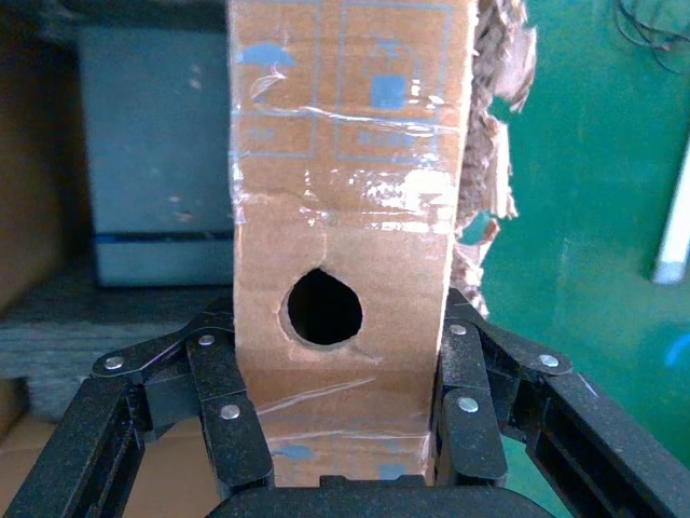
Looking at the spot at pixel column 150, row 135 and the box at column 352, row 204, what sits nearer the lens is the box at column 352, row 204.
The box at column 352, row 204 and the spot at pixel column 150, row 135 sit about 31 centimetres from each other.
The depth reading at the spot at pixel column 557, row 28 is 32 centimetres.
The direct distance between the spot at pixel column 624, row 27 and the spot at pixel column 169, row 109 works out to 33 centimetres.
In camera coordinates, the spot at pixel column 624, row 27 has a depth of 33 centimetres.
